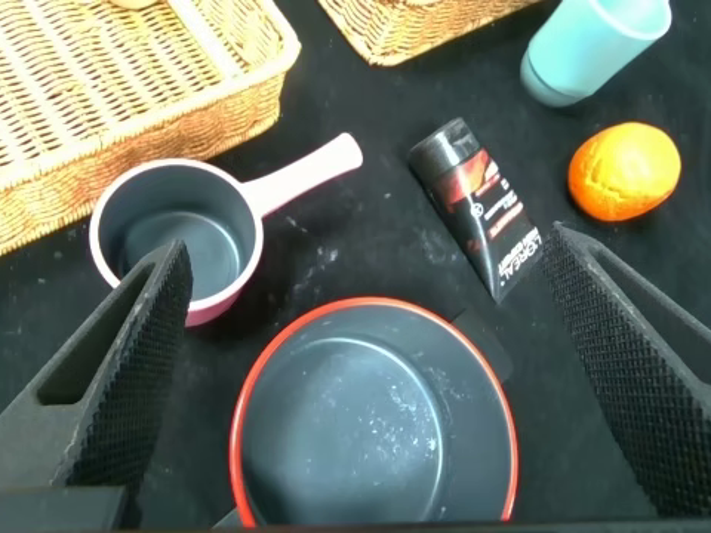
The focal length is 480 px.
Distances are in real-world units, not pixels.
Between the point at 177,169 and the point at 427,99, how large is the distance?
0.234 meters

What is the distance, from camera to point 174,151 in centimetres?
29.1

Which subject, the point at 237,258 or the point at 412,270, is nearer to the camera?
the point at 237,258

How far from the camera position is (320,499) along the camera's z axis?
0.892 ft

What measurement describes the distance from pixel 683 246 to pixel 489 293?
0.215 metres

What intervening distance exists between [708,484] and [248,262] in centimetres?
22.0

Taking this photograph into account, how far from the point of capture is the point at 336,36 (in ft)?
1.324

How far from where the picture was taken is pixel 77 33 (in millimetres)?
322

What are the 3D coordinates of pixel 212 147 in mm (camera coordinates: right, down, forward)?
(-97, -81, 318)

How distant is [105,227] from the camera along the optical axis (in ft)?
0.811

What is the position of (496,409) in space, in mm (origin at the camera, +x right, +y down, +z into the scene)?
(76, 77, 261)

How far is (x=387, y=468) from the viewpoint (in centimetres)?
29.2

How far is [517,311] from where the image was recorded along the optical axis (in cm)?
36.1

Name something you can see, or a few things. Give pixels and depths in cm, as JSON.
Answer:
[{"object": "pot", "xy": [376, 422], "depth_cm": 30.0}]

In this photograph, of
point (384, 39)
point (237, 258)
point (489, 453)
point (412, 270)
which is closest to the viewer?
point (489, 453)

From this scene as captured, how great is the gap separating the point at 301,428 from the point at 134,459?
0.680ft

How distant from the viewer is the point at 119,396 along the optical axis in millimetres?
80

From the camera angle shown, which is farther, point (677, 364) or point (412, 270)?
point (412, 270)
